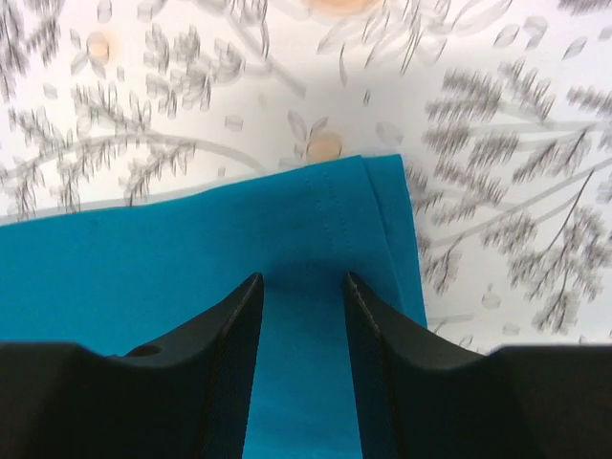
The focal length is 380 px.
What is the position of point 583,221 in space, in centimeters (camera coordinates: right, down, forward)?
(9.9, -0.4, 13.3)

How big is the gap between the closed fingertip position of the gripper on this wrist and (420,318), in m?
0.05

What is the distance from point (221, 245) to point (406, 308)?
0.08 metres

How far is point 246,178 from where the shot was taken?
5.77 inches

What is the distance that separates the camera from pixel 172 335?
86mm

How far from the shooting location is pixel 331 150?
0.455 feet

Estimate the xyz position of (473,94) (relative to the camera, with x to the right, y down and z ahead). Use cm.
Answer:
(5.7, -4.7, 12.6)

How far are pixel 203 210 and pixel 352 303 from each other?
0.233 feet

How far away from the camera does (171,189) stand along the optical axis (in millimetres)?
153

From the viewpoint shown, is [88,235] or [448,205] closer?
[448,205]

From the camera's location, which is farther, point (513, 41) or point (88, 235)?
point (88, 235)

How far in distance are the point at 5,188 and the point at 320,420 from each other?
6.87 inches

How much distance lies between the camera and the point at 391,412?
66 millimetres

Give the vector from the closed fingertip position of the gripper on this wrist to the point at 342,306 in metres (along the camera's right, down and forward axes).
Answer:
(0.017, 0.011, 0.008)

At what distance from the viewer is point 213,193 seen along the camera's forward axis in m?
0.15

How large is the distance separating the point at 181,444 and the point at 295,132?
107 mm

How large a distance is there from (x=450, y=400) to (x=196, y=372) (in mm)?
40

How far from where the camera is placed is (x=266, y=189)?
145mm

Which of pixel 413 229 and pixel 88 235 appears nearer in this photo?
pixel 413 229

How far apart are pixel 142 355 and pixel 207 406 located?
16mm

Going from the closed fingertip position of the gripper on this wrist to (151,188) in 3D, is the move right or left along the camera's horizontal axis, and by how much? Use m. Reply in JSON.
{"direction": "left", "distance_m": 0.062}

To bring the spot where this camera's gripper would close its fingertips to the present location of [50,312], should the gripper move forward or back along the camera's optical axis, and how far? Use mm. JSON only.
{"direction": "forward", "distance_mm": 26}

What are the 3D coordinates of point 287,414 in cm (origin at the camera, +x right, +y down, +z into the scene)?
(-0.9, 8.3, 17.2)

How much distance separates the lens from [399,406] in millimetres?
61

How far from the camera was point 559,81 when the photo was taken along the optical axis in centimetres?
12.1
